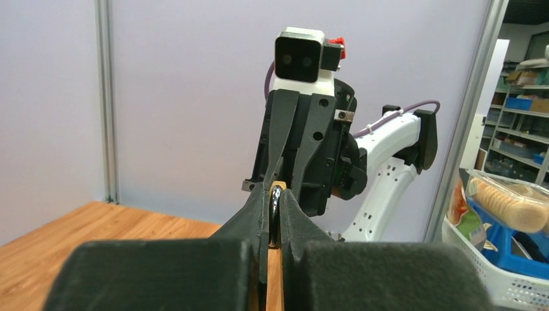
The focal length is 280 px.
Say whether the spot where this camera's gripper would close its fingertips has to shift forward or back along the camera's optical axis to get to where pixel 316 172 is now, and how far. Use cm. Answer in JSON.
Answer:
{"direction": "forward", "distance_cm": 6.8}

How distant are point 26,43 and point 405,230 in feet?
3.512

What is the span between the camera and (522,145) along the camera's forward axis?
392.9cm

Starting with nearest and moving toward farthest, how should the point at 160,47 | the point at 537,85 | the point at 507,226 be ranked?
the point at 507,226
the point at 160,47
the point at 537,85

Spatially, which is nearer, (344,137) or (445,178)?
(344,137)

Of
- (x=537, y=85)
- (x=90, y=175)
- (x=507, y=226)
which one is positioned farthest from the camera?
(x=537, y=85)

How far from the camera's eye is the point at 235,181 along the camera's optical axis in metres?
0.878

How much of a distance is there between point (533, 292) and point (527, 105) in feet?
15.203

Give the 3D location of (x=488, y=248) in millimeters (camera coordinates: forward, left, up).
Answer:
(662, -501, -215)

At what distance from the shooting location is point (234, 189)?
88.6 cm

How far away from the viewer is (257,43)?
0.754 m

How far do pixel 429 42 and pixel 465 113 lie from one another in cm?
19.5

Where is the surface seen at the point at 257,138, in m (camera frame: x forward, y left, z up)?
(0.827, 0.065, 0.058)

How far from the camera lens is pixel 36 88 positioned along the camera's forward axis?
663 millimetres

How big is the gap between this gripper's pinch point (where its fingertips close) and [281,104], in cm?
9.7

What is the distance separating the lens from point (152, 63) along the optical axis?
0.821 m

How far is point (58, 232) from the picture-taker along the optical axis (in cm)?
67.8

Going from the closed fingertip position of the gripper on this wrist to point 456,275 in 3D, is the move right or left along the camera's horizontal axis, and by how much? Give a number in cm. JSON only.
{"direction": "right", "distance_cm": 2.1}

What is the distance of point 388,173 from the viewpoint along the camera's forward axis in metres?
0.525

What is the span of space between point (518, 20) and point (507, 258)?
4.998 metres

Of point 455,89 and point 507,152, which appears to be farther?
point 507,152

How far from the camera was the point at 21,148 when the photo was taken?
2.146ft

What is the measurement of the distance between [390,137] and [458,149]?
0.408 meters

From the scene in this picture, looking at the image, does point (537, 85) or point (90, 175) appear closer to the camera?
point (90, 175)

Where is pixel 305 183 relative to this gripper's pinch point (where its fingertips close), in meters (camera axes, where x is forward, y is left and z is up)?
(0.059, -0.020, 0.000)

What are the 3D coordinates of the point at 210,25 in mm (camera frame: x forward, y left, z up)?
(763, 191, 365)

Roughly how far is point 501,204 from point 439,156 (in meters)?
0.174
